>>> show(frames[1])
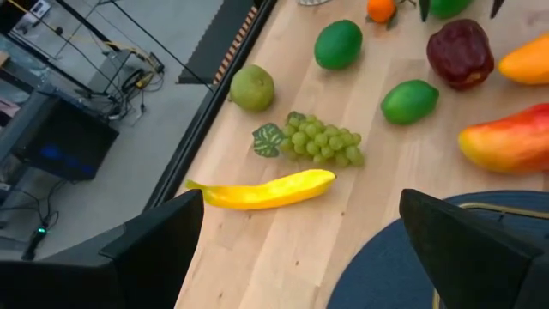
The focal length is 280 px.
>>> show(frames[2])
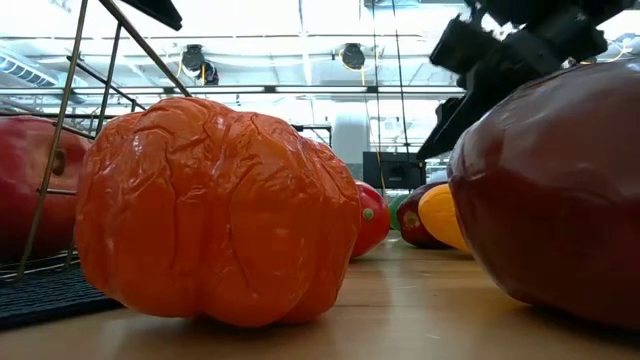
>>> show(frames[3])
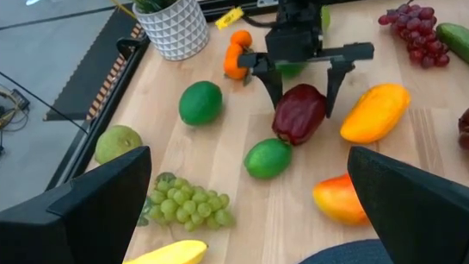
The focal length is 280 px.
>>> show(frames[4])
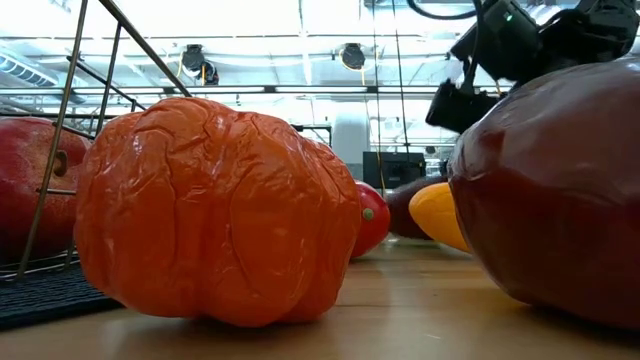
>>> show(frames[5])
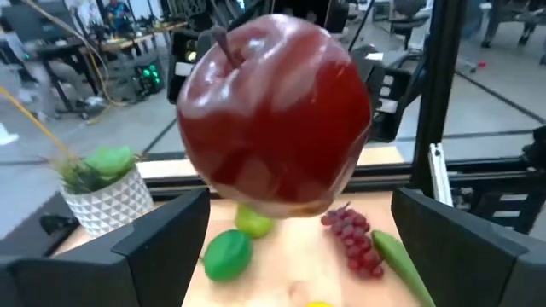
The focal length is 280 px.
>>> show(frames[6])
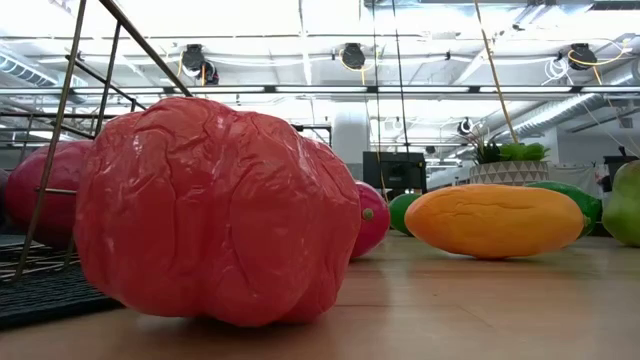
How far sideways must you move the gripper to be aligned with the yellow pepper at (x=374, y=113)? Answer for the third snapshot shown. 0.183 m to the right
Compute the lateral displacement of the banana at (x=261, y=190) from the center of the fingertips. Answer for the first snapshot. 0.033 m to the left
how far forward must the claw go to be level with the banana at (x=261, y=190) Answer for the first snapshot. 0.252 m
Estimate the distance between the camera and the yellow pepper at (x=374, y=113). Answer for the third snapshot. 0.355 m
